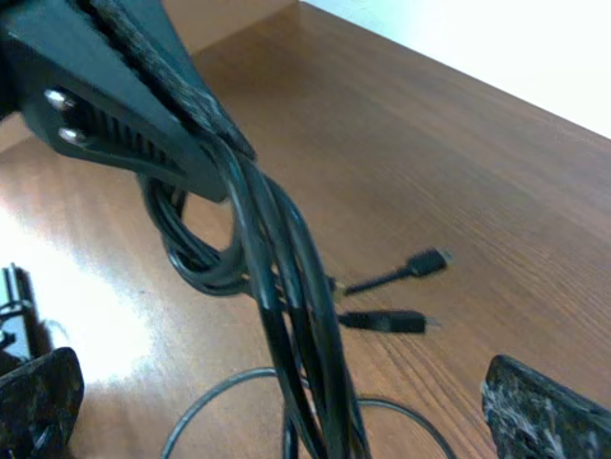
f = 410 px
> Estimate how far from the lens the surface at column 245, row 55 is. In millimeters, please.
It's about 865 mm away.
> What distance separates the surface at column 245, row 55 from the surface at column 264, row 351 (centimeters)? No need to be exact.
Somewhere around 66 cm.
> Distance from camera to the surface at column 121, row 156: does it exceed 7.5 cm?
Yes.
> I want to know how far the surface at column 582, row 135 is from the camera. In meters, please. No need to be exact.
Estimated at 0.56 m.
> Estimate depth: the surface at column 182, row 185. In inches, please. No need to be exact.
It's about 6 in away.
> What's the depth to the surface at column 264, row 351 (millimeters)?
Maybe 448 mm.
